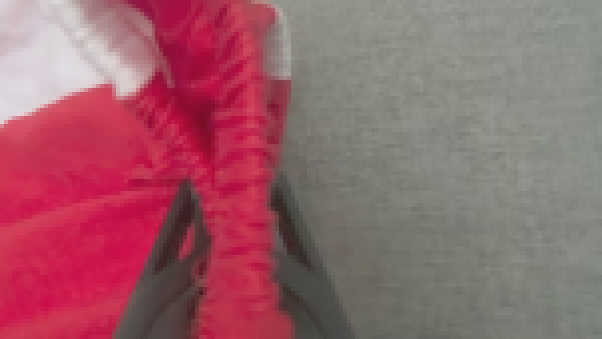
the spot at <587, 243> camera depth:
0.120 m.
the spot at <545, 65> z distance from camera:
0.133 m.
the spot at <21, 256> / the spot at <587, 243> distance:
0.125 m.
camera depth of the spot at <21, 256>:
0.133 m.
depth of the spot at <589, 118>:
0.128 m.
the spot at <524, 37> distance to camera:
0.137 m.
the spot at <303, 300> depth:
0.073 m.
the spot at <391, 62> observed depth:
0.142 m.
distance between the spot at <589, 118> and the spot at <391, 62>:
0.044 m.
